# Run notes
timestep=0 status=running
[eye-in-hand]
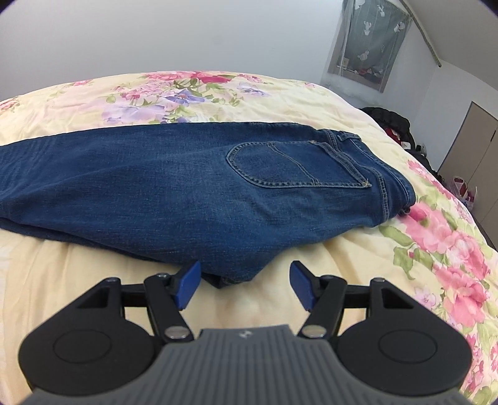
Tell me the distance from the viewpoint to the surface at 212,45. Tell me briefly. It's roughly 1406 millimetres from the lens.
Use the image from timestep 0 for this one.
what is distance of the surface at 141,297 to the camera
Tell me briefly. Looks like 82 millimetres.
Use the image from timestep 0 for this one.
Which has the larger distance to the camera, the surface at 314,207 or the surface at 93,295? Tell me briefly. The surface at 314,207, it's more distant.
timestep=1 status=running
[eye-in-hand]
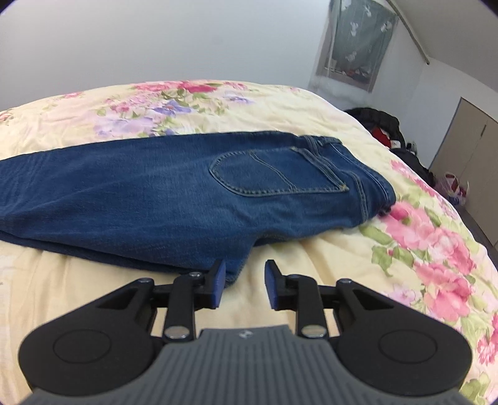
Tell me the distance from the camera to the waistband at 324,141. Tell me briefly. About 398 millimetres from the camera.
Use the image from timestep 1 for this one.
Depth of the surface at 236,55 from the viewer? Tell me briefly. I'd say 1532 millimetres.
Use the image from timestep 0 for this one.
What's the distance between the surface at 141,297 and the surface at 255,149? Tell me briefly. They're about 279 millimetres apart.
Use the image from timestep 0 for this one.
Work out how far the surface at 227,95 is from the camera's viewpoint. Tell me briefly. 507 millimetres or so.
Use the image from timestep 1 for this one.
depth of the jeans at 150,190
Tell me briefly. It's 273 millimetres away.
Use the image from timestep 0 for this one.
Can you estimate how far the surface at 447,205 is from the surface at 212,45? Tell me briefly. The distance is about 1747 millimetres.
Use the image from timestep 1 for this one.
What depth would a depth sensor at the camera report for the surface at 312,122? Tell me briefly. About 562 millimetres.
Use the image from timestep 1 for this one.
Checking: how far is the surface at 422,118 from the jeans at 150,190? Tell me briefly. I get 3062 millimetres.
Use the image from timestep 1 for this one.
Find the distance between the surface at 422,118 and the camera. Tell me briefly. Close to 2062 millimetres.
